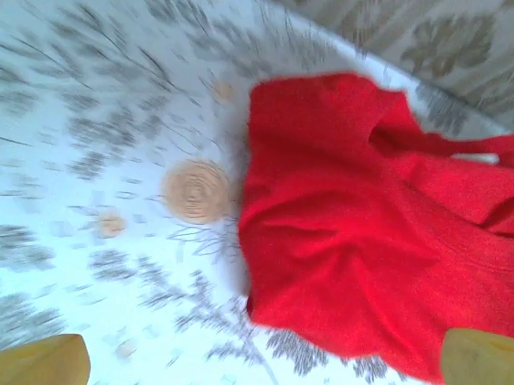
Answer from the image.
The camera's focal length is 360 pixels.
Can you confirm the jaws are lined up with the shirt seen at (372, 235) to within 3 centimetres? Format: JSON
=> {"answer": false}
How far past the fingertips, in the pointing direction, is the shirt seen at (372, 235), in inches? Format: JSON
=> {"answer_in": 3.9}
